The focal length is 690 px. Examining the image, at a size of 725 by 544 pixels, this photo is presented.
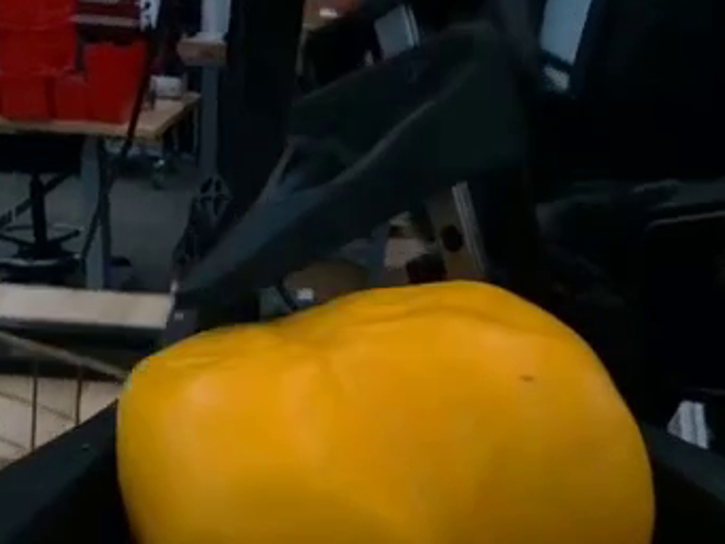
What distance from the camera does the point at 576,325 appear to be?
173 millimetres

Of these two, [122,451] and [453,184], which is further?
[453,184]

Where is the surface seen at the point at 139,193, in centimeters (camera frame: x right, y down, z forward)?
(-112.5, -39.6, 343.3)

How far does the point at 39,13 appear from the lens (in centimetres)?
181.7

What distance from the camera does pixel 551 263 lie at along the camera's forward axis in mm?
172

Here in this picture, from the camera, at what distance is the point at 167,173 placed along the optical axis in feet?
11.409

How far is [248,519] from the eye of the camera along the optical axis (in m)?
0.068

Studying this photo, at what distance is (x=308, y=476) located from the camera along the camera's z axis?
0.226 feet

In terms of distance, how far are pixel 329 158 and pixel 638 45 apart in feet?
0.277

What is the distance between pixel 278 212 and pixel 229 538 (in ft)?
0.244

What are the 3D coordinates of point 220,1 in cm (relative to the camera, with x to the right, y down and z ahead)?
(-44.6, -84.3, 218.2)

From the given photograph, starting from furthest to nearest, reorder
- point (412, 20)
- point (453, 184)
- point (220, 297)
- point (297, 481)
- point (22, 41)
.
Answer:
point (22, 41), point (412, 20), point (453, 184), point (220, 297), point (297, 481)

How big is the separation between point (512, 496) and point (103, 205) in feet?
8.135

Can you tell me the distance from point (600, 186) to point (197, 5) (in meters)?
2.235

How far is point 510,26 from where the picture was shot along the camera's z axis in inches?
6.03

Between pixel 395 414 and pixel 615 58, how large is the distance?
14.2 centimetres

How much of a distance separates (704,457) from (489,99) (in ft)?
0.275

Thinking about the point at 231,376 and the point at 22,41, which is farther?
the point at 22,41

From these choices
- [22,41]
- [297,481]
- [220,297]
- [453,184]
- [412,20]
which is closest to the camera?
[297,481]

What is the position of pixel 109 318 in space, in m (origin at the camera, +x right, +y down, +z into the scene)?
(-0.248, 0.046, 0.659)

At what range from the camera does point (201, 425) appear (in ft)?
0.243

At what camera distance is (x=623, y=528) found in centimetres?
7.5

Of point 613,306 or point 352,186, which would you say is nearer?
point 352,186
